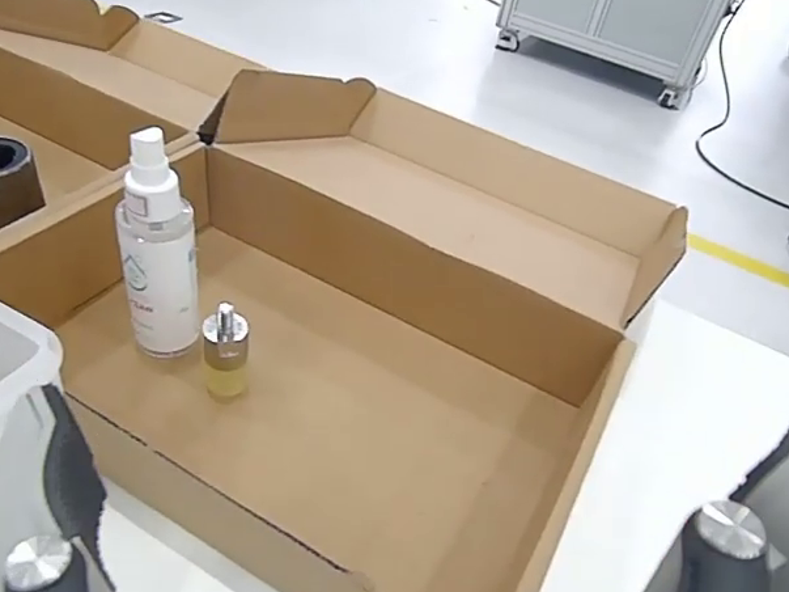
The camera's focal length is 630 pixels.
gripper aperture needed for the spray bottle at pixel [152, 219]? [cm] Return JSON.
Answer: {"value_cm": 3.9}
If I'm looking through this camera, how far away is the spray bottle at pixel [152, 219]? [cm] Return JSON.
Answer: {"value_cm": 32.2}
